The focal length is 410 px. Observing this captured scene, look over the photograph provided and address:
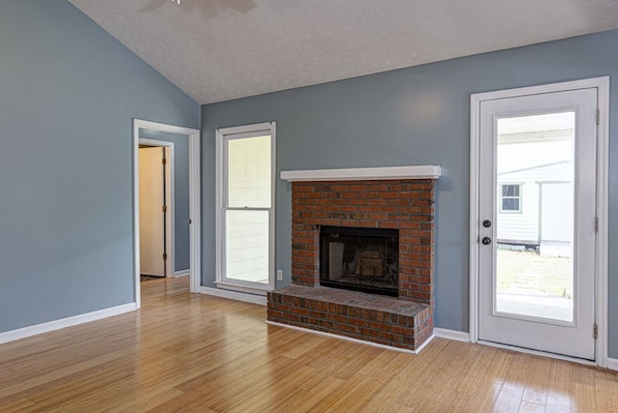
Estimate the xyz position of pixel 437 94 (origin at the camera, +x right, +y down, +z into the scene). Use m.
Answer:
(1.15, -1.00, 3.69)

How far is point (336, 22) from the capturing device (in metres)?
3.45

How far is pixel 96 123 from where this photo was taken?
4169 millimetres

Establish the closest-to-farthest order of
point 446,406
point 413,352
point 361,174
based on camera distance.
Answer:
1. point 446,406
2. point 413,352
3. point 361,174

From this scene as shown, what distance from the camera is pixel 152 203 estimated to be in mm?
6478

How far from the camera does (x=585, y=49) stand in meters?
3.08

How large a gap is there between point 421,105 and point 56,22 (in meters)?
3.51

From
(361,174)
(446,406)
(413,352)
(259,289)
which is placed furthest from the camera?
(259,289)

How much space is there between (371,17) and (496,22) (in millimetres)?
941

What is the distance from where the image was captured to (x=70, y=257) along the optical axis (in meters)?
3.98

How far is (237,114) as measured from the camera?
503 centimetres

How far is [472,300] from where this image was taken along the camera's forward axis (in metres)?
3.55

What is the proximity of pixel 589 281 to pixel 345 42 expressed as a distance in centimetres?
275

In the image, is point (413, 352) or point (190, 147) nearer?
point (413, 352)

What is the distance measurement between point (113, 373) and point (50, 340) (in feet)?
3.61

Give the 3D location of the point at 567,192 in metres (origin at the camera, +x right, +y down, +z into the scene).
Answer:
(1.99, -0.11, 3.19)

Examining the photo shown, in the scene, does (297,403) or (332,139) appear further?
(332,139)

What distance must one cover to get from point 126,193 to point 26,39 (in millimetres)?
1674

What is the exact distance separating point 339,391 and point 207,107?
3916 millimetres

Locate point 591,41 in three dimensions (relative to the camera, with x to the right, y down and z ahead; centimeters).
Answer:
(209, -122, 306)

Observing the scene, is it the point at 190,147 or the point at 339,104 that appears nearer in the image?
the point at 339,104

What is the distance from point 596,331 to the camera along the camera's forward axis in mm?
3076

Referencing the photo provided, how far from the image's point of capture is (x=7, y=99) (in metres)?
3.51
